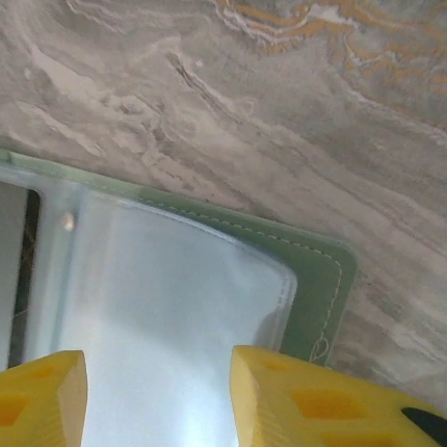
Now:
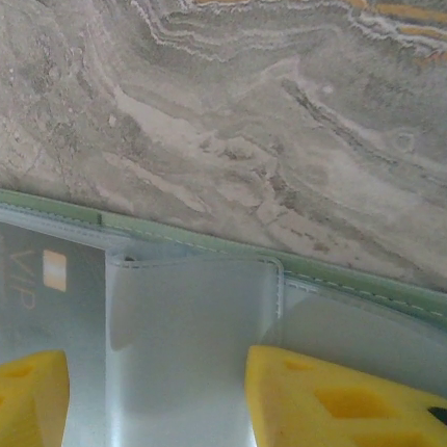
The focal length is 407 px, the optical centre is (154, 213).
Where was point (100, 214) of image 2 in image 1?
[10, 154]
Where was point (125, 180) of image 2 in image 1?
[35, 126]
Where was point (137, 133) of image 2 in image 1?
[49, 86]
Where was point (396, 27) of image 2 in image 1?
[246, 23]
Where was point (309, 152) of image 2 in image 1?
[183, 111]
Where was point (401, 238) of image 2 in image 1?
[242, 179]
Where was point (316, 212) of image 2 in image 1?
[185, 158]
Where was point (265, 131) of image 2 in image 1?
[152, 92]
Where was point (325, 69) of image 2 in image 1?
[198, 47]
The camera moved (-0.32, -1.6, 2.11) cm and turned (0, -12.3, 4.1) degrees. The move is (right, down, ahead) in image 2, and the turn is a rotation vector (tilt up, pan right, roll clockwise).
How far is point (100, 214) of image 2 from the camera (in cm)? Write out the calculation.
Same point in image 1: (10, 154)
Lens distortion: small
With the camera's turn undone = (10, 154) rotated by (0, 12.3, -4.1) degrees = (99, 164)
Disparity in y = 164 - 214 = -50 px
Pixels from centre = 164 - 213 = -49 px
Depth = (focal length * move down - pixels from centre * move ahead) / disparity = (407 * (-1.6) - (-49) * 2.11) / (-50) = (-651.2 - (-103.39)) / (-50) = -547.81 / (-50) = 11.0 cm
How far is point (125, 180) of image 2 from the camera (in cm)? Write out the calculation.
Same point in image 1: (35, 126)
Lens distortion: small
With the camera's turn undone = (35, 126) rotated by (0, 12.3, -4.1) degrees = (120, 135)
Disparity in y = 135 - 180 = -45 px
Pixels from centre = 135 - 213 = -78 px
Depth = (focal length * move down - pixels from centre * move ahead) / disparity = (407 * (-1.6) - (-78) * 2.11) / (-45) = (-651.2 - (-164.58)) / (-45) = -486.62 / (-45) = 10.8 cm
